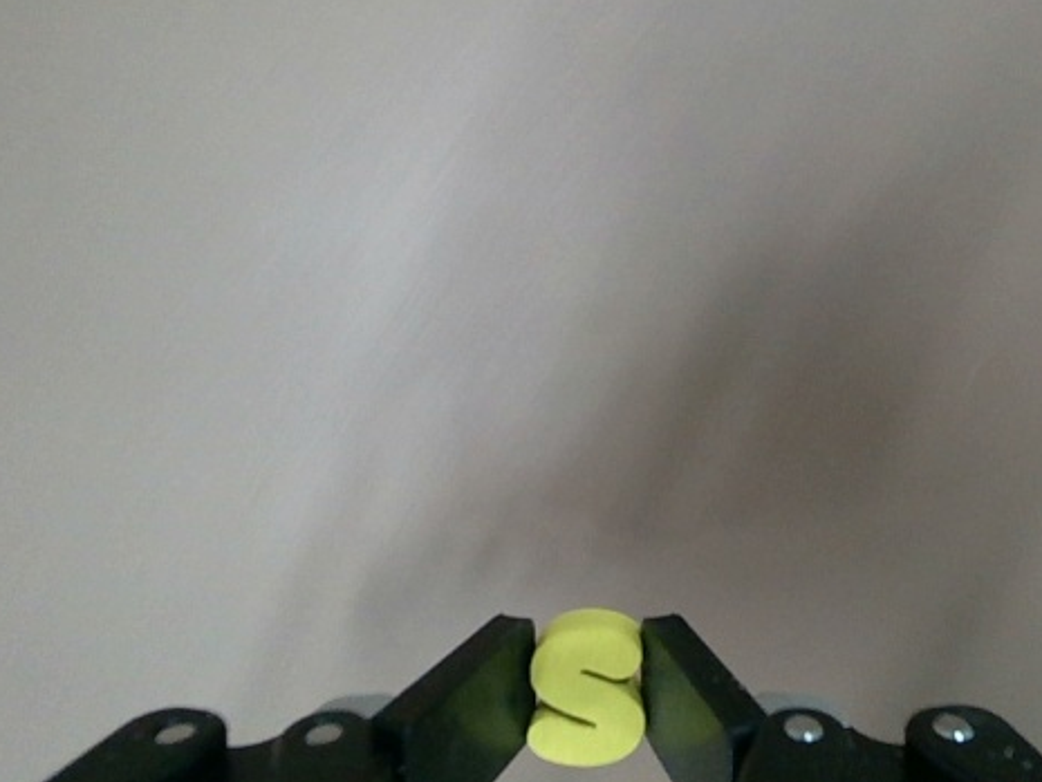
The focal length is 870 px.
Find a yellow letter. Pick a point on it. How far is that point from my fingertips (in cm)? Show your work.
Where the fingertips would meet: at (586, 652), depth: about 16.4 cm
Yellow letter: at (585, 722), depth: about 14.4 cm
Ahead = object depth - fingertip depth = 14.4 - 16.4 = -2.0 cm
Right of the fingertips: about 0.1 cm
Down from the fingertips: about 0.4 cm
Straight-line distance = sqrt(ahead^2 + right^2 + down^2) = sqrt((-2.0)^2 + 0.1^2 + 0.4^2) = 2.0 cm
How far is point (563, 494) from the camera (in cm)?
20.8
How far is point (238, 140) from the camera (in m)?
0.197
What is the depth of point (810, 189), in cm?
20.7
